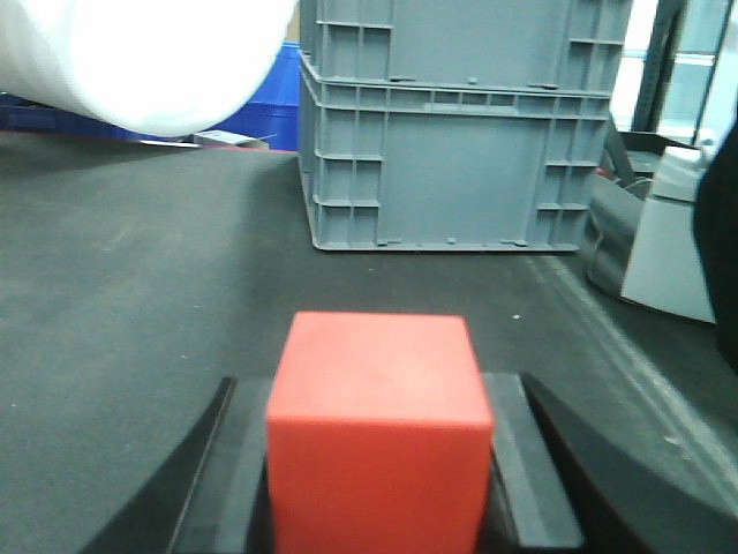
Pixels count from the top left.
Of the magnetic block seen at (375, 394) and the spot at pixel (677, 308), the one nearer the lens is the magnetic block seen at (375, 394).
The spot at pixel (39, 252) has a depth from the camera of 73.2 cm.
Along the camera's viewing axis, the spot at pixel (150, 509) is 7.3 cm out.
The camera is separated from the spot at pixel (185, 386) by 50.1 cm.
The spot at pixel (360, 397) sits 8.4 cm from the camera.
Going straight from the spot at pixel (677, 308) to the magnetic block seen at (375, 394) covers 68.1 cm.
